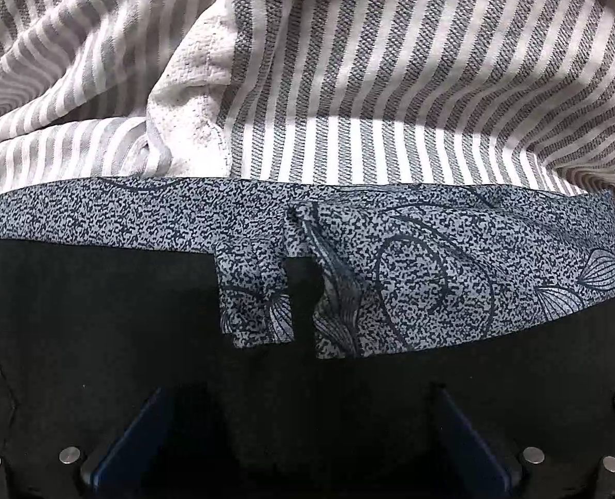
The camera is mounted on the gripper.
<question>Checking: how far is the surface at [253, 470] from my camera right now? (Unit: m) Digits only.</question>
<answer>0.10</answer>
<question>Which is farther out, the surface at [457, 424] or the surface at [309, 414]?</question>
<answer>surface at [309, 414]</answer>
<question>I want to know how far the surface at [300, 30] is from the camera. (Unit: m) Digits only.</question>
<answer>0.13</answer>
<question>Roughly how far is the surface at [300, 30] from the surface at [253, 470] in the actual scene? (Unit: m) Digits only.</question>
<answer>0.20</answer>
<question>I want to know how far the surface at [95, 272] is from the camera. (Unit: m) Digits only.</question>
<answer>0.13</answer>
